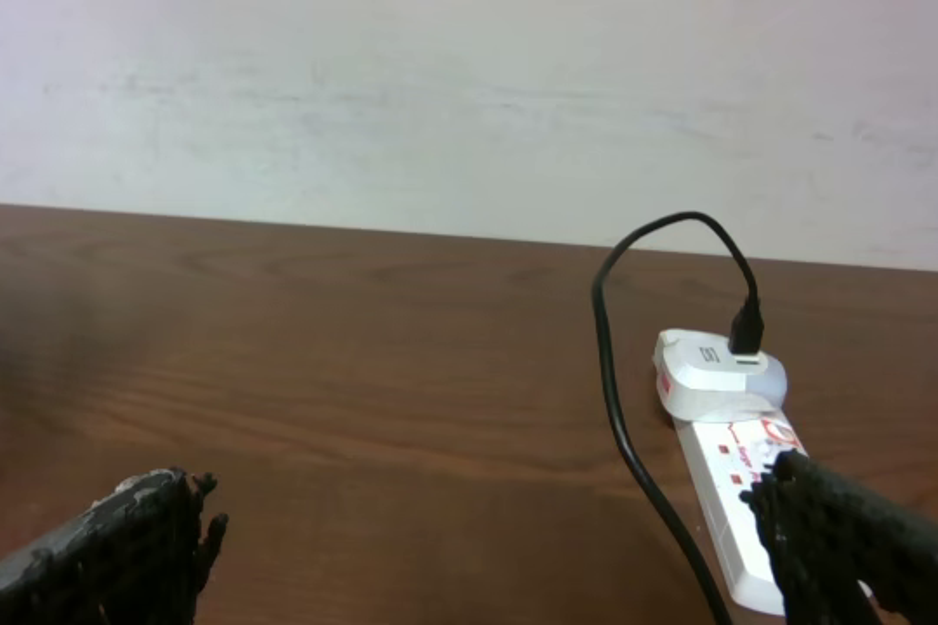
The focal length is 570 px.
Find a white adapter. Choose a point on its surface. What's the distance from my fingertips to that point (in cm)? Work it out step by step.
Where the fingertips would meet: at (466, 517), depth ≈ 9.5 cm
White adapter: at (721, 389), depth ≈ 31.7 cm
Forward = object depth − fingertip depth = 31.7 − 9.5 = 22.2 cm
Right of the fingertips ≈ 14.4 cm
Down from the fingertips ≈ 1.0 cm
Distance = √(forward² + right² + down²) = √(22.2² + 14.4² + 1.0²) = 26.5 cm
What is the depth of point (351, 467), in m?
0.326
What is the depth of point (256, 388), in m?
0.387
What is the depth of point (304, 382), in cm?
39.2
